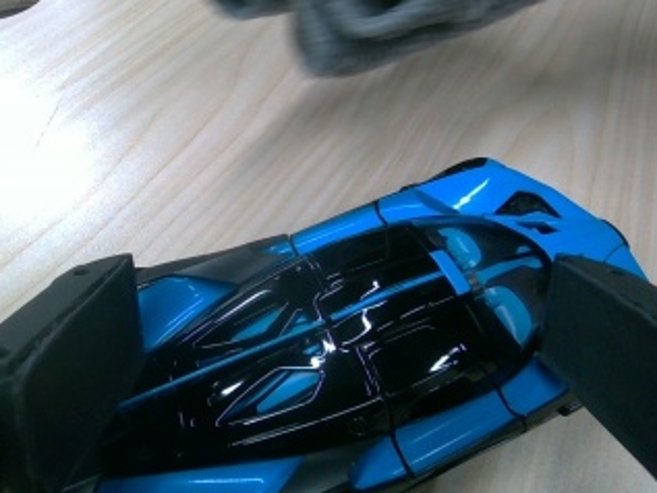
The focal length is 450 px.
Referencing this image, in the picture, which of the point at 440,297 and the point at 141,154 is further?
the point at 141,154

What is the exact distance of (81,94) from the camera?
18.1cm

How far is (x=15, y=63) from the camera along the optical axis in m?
0.191

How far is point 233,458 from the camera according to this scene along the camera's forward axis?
82 millimetres

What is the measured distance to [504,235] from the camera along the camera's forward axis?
11.8 cm

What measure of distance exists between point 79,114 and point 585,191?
19.3 cm

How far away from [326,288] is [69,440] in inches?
2.23

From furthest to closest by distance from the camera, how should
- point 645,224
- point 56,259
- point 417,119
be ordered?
1. point 417,119
2. point 645,224
3. point 56,259

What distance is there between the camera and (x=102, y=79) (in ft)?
0.614

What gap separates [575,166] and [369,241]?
0.103 meters

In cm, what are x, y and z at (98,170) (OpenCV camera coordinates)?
(-8.4, -2.8, 15.7)

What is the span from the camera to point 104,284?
0.071 meters

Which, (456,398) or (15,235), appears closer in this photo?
(456,398)

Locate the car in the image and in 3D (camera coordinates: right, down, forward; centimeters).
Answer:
(355, 340), at (0.5, 1.9, 9.3)

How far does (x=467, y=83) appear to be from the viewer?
0.642ft

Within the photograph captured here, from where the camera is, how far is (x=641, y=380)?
0.227ft

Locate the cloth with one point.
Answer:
(376, 23)

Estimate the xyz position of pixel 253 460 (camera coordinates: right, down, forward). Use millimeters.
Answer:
(-14, 40, 83)

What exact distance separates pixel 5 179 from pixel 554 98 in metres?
0.217
